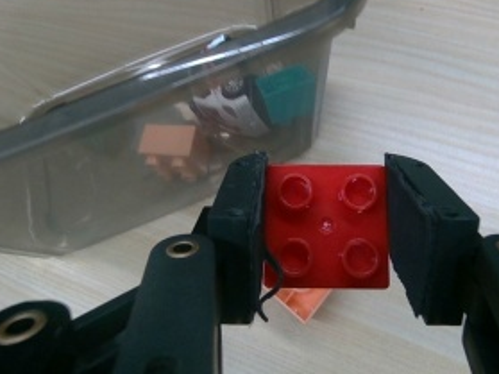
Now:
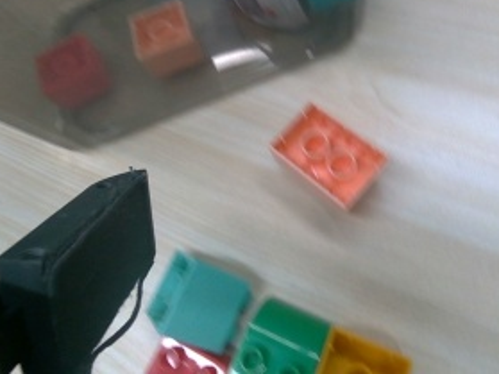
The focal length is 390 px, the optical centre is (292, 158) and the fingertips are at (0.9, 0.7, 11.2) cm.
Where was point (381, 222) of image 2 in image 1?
[339, 326]
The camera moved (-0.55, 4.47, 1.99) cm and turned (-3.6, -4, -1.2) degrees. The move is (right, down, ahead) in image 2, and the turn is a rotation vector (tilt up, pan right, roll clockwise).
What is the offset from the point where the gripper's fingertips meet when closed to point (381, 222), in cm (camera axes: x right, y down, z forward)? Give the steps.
Match in image 1: (339, 326)
Lens distortion: small
Corrected for the turn = (339, 326) rotated by (3.6, 4, 1.2) degrees = (362, 300)
Shift in y = 300 − 222 = 78 px
Pixels from centre = 300 − 158 = 142 px
Depth = (focal length × move down − pixels from centre × move ahead) ÷ shift = (390 × 4.47 − 142 × 1.99) ÷ 78 = (1743.3 − 282.58) ÷ 78 = 1460.72 ÷ 78 = 18.7 cm
Right of the camera = (x − centre x) × depth ÷ focal length = (381 − 292) × 18.7 ÷ 390 = 4.3 cm
Down from the camera = (y − centre y) × depth ÷ focal length = (222 − 158) × 18.7 ÷ 390 = 3.1 cm
Offset = (right, down, depth) − fingertips = (4.3, 3.1, 18.7) − (0.9, 0.7, 11.2) = (3.4, 2.4, 7.5) cm
Between the fingers? no
